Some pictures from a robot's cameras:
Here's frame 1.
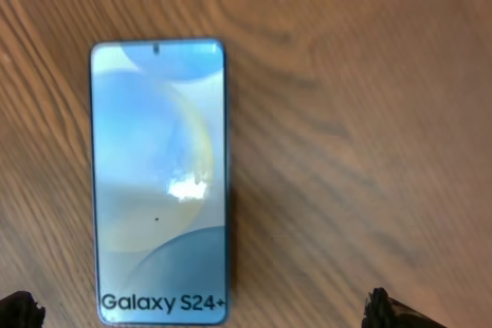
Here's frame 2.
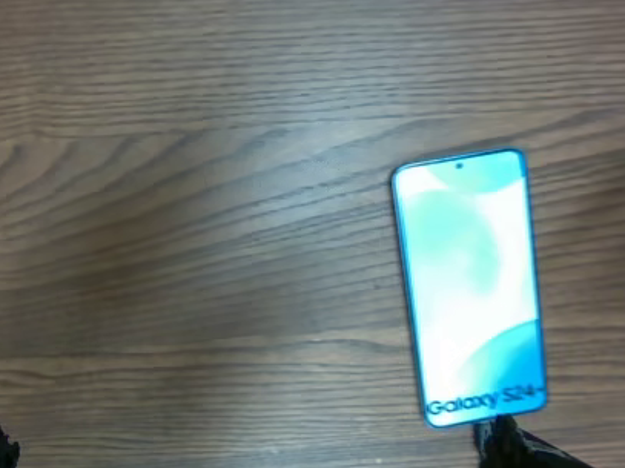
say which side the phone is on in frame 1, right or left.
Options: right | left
left
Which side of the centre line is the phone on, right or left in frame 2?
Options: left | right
right
